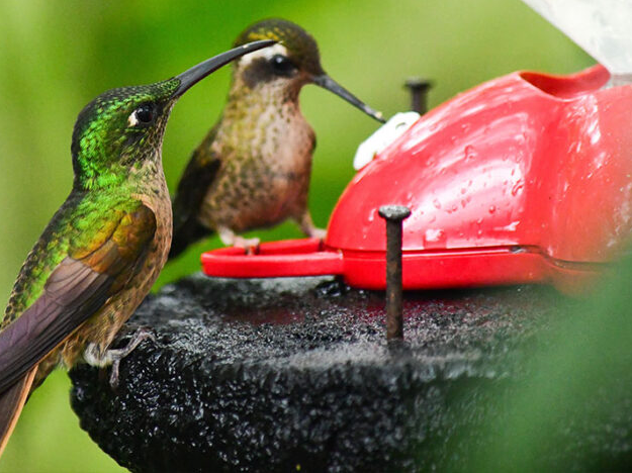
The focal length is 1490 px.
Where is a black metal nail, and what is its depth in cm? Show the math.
Location: (393, 268)
Endpoints: (393, 205), (393, 340)
Size in pixels = 340 − 205 = 135 px
True size ≈ 2.8 cm
Depth = focal length × true size / size in pixels = 1490 × 2.8 / 135 = 30.9 cm
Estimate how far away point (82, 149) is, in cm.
36.6
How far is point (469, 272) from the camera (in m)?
0.372
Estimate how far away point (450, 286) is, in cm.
37.8
